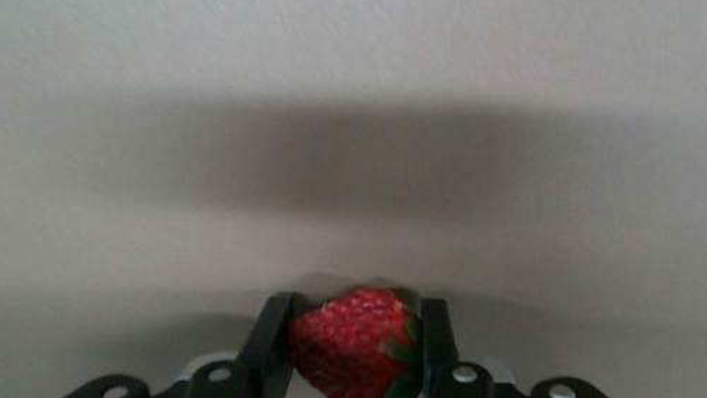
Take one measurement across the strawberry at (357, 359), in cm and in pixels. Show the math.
Actual span: about 3.1 cm
Opposite edges: (311, 383), (420, 329)
Apparent span = sqrt((420 - 311)^2 + (383 - 329)^2) = 122 px
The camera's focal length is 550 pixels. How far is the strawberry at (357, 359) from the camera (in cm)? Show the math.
Depth = focal length * actual span / apparent span = 550 * 3.1 / 122 = 14.0 cm
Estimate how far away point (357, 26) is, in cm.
14.6
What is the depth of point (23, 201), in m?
0.147
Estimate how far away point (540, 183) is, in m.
0.155
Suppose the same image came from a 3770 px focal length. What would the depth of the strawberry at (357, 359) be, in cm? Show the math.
Depth = focal length * actual span / apparent span = 3770 * 3.1 / 122 = 95.8 cm
